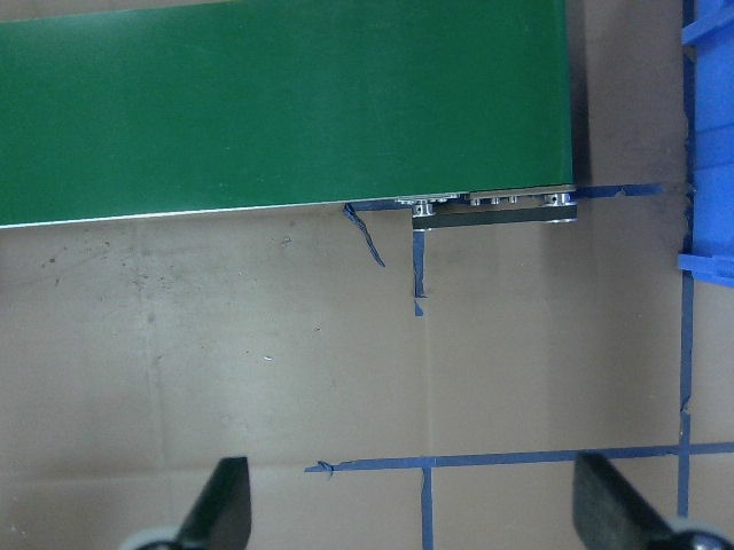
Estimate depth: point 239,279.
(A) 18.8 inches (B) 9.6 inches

A

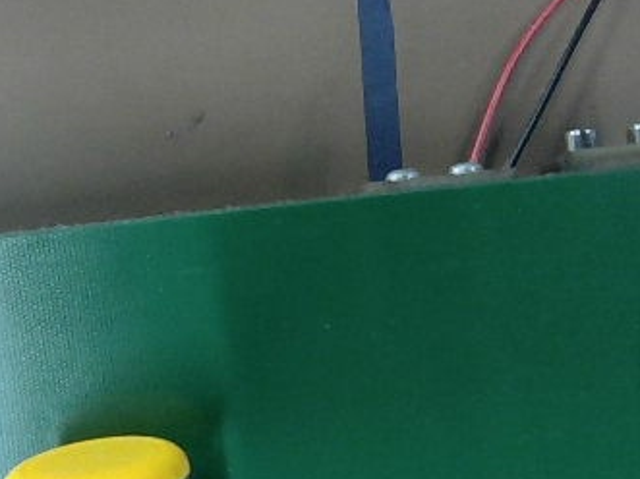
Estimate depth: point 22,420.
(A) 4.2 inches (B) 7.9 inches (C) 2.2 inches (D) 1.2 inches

B

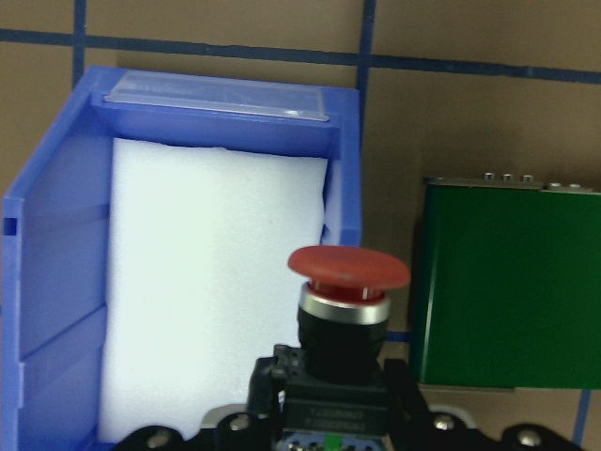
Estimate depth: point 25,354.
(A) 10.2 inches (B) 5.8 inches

A

